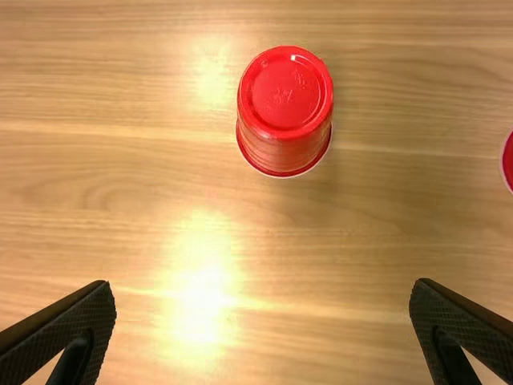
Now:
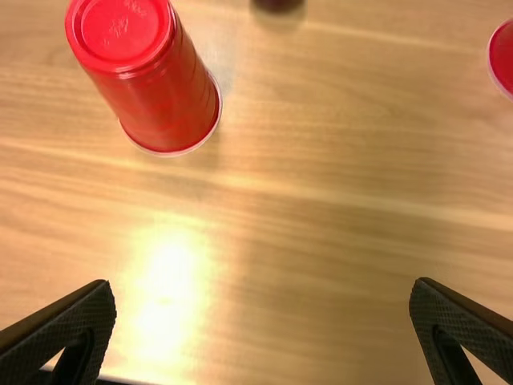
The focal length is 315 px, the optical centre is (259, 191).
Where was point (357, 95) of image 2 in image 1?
[368, 214]
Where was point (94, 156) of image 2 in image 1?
[135, 289]
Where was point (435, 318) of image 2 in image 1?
on the gripper
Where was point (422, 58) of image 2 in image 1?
[433, 169]
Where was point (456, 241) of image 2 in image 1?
hidden
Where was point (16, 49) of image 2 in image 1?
[55, 195]
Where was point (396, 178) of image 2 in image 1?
[407, 293]
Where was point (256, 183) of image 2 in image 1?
[278, 305]
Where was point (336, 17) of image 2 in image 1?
[344, 134]
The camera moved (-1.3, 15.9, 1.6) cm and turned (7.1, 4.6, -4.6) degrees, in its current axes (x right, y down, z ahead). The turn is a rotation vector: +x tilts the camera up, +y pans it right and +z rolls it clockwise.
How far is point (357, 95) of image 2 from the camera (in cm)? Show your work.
Same point in image 1: (368, 214)
Lens distortion: small
Corrected for the turn = (368, 214) rotated by (-7.1, -4.6, 4.6) degrees = (338, 260)
Disparity in y = 260 - 95 = 165 px
Pixels from centre = 260 - 191 = 69 px
Depth = (focal length * move down - pixels from centre * move ahead) / disparity = (315 * 15.9 - 69 * 1.6) / 165 = (5008.5 - 110.4) / 165 = 4898.1 / 165 = 29.7 cm
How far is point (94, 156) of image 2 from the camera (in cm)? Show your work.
Same point in image 1: (135, 289)
Lens distortion: small
Corrected for the turn = (135, 289) rotated by (-7.1, -4.6, 4.6) degrees = (88, 326)
Disparity in y = 326 - 156 = 170 px
Pixels from centre = 326 - 191 = 135 px
Depth = (focal length * move down - pixels from centre * move ahead) / disparity = (315 * 15.9 - 135 * 1.6) / 170 = (5008.5 - 216) / 170 = 4792.5 / 170 = 28.2 cm
